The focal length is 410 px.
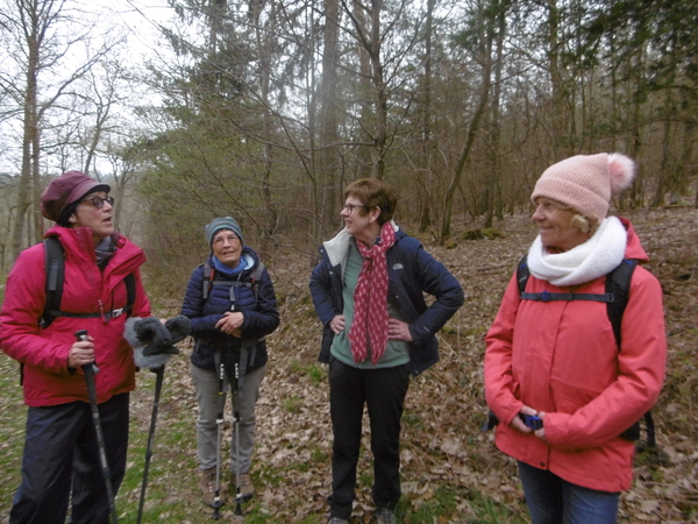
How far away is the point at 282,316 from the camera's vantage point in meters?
8.28

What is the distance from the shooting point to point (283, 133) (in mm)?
6902

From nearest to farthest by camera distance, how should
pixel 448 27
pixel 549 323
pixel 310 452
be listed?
pixel 549 323 → pixel 310 452 → pixel 448 27

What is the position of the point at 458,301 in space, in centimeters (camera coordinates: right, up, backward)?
(73, -26, -273)

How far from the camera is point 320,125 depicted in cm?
676

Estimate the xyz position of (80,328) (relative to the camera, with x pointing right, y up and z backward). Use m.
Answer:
(-1.56, -0.39, -2.40)

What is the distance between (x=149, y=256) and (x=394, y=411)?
53.7ft

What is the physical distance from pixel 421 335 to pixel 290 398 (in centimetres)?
319

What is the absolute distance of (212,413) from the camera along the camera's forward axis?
3.36m

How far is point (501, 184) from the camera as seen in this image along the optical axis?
62.0ft

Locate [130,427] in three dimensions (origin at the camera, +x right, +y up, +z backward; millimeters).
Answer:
(-2606, -1981, -4930)

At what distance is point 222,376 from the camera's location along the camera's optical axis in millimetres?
3252

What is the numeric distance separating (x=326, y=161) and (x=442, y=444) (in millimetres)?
5703

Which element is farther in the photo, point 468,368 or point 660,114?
point 660,114

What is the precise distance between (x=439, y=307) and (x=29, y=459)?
97.9 inches

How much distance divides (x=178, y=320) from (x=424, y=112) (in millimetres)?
5836

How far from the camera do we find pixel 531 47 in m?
6.70

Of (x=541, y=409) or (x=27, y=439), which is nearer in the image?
(x=541, y=409)

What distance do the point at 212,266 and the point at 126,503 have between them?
222 centimetres

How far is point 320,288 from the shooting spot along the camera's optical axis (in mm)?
3057

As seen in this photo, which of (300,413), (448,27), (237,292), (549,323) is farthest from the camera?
(448,27)

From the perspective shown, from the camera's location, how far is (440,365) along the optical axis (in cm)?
515

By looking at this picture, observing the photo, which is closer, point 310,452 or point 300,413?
point 310,452
